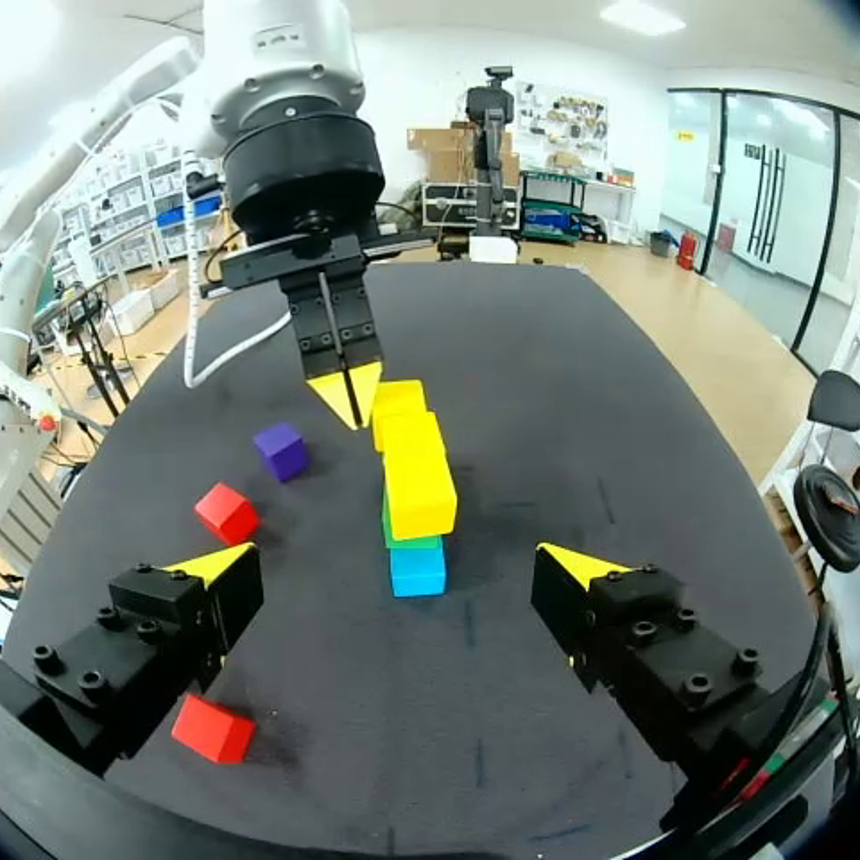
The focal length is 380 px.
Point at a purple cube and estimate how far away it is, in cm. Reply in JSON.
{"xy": [282, 447], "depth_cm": 27.4}
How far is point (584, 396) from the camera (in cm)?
35.6
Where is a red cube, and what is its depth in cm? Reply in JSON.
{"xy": [226, 511], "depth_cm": 22.9}
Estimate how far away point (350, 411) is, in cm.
21.0
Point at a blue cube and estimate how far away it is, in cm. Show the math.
Location: (418, 568)
Endpoints: (390, 570), (444, 567)
Size in pixels = sqrt((444 - 390)^2 + (570 - 567)^2) = 54 px
Physical size ≈ 3.0 cm
Distance = focal length * physical size / size in pixels = 380 * 3.0 / 54 = 21.1 cm
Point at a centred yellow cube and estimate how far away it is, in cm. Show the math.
Location: (418, 479)
Endpoints: (418, 453), (424, 536)
Size in pixels = sqrt((424 - 418)^2 + (536 - 453)^2) = 83 px
Physical size ≈ 4.0 cm
Distance = focal length * physical size / size in pixels = 380 * 4.0 / 83 = 18.3 cm
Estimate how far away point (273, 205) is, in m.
0.125
